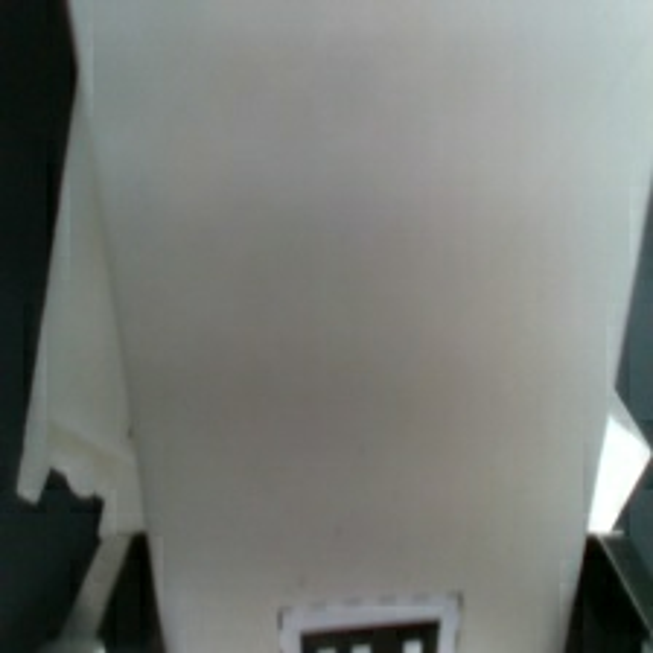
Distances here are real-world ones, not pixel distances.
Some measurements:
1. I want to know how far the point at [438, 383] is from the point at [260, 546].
~1.1 inches.
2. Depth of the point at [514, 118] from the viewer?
~2.1 inches.
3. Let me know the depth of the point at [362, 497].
~2.6 inches.
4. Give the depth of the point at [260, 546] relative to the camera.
~2.7 inches.
